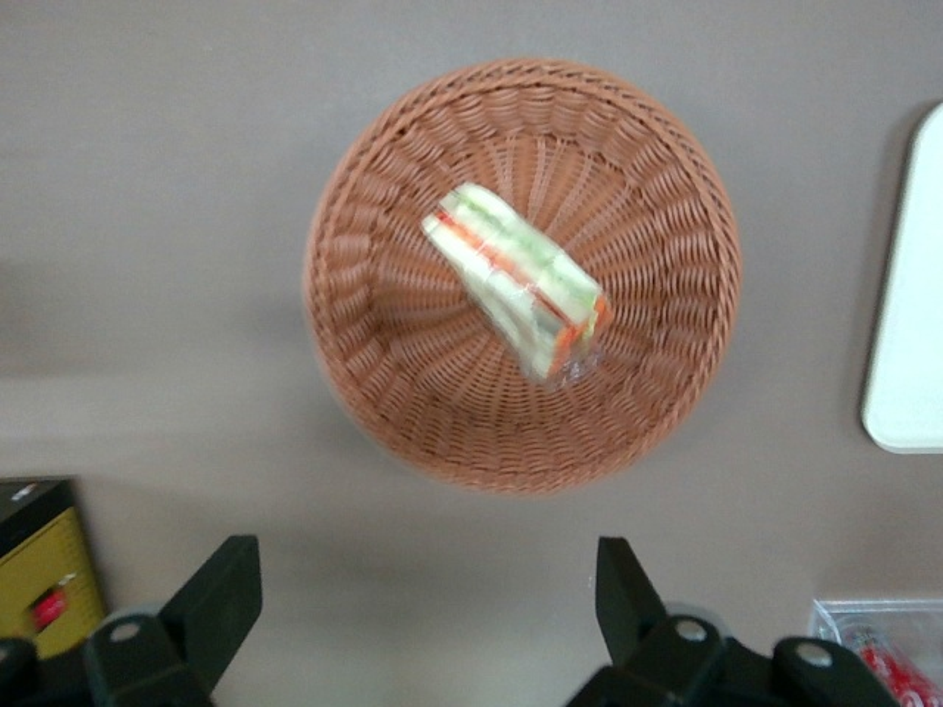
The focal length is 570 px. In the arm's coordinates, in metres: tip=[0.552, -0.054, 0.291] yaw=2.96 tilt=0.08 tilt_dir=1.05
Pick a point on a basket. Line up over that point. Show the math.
Basket: pixel (370, 367)
Spot straight below the gripper: (467, 340)
Gap right in the image ≈ -0.071 m
Gap up in the image ≈ -0.016 m
Image right, in the arm's axes = (cos(yaw), sin(yaw)) = (cos(2.96), sin(2.96)) = (-0.984, 0.181)
Image up, in the arm's axes = (-sin(yaw), cos(yaw)) = (-0.181, -0.984)
Move = gap right * image right + gap up * image up = -0.071 * (-0.984, 0.181) + (-0.016) * (-0.181, -0.984) = (0.073, 0.003) m
New position = tip + move = (0.552, -0.054) + (0.073, 0.003) = (0.625, -0.051) m
Distance to move = sqrt(0.073^2 + 0.003^2) = 0.073 m
Lined up before the move (within 0.02 m)? 0.073 >= 0.02, so no
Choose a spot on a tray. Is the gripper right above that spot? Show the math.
Tray: pixel (903, 339)
Spot straight below the gripper: (467, 340)
Gap right in the image ≈ 0.337 m
Gap up in the image ≈ -0.005 m
Image right, in the arm's axes = (cos(yaw), sin(yaw)) = (cos(2.96), sin(2.96)) = (-0.984, 0.181)
Image up, in the arm's axes = (-sin(yaw), cos(yaw)) = (-0.181, -0.984)
Move = gap right * image right + gap up * image up = 0.337 * (-0.984, 0.181) + (-0.005) * (-0.181, -0.984) = (-0.331, 0.066) m
New position = tip + move = (0.552, -0.054) + (-0.331, 0.066) = (0.221, 0.012) m
Distance to move = sqrt((-0.331)^2 + 0.066^2) = 0.338 m
Lined up (within 0.02 m)? 0.338 >= 0.02, so no
